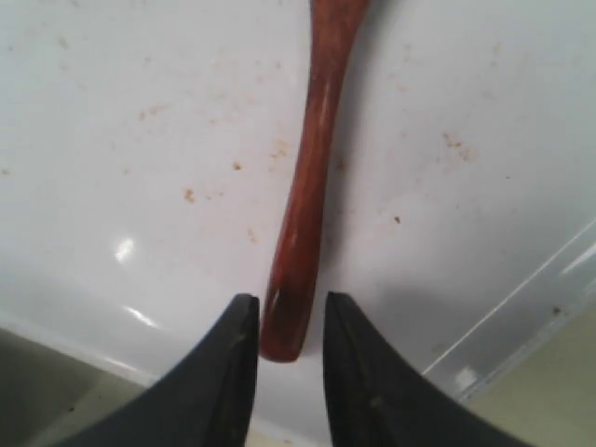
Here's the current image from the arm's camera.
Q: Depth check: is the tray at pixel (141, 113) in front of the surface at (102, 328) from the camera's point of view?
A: Yes.
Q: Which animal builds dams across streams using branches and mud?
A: Beavers build dams across streams using branches and mud.
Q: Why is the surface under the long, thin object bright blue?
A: It isn't blue; the surface under the object is white with small brownish specks.
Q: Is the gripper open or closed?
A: Slightly open
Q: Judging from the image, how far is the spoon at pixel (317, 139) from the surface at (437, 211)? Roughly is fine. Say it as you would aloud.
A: Five centimetres.
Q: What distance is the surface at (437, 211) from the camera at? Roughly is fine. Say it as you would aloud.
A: Fourteen centimetres.
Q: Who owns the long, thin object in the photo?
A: The photo can't show who owns it, so I can't tell.
